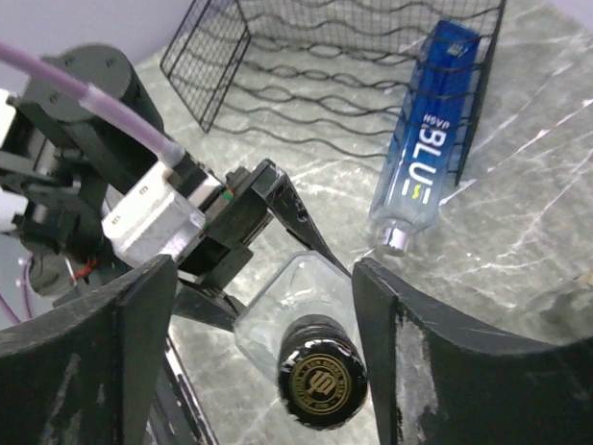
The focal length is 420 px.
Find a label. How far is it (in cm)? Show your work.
Position in the image: (319, 382)
Edge pixels: (290, 384), (350, 384)
Size in pixels = 350 - 290 = 60 px
Actual size: about 1.8 cm
Distance from the camera = focal length * actual size / size in pixels = 420 * 1.8 / 60 = 12.6 cm
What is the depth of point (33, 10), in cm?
59.5
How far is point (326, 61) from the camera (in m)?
0.644
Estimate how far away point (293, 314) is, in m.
0.205
